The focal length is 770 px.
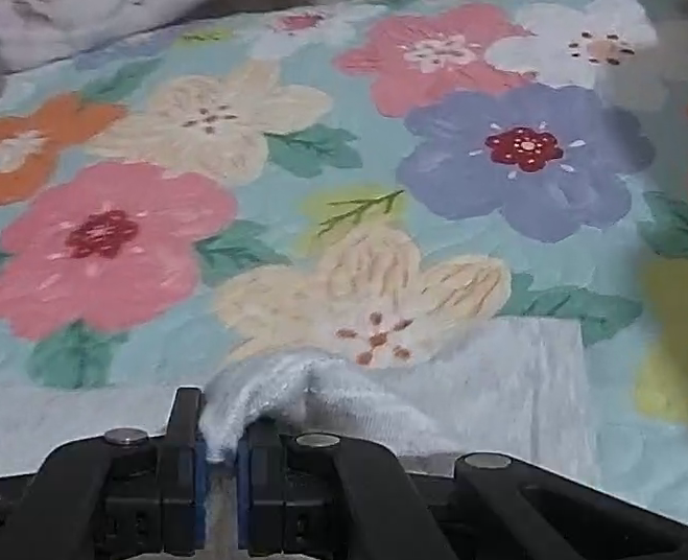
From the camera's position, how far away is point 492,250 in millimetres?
391

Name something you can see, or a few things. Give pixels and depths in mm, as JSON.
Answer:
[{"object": "quilted floral bedspread", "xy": [335, 173], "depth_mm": 464}]

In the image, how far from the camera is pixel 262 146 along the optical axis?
500 millimetres

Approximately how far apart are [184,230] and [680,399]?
0.940 feet

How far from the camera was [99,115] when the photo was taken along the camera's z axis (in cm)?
58.0

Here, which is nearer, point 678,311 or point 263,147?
point 678,311

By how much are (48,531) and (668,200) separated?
387mm

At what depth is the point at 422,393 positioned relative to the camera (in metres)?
0.323

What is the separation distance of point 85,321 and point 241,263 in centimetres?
8.9

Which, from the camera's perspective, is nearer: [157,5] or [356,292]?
[356,292]

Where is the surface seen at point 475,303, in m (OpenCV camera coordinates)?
(0.063, 0.011, 0.363)

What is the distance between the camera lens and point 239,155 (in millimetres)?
498

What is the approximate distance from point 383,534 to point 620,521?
2.8 cm

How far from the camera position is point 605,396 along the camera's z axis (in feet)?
1.005

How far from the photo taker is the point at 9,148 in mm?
581

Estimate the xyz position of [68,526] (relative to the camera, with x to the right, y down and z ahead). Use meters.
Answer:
(-0.028, 0.026, 0.074)

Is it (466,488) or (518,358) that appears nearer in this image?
(466,488)

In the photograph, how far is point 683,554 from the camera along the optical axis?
71 millimetres
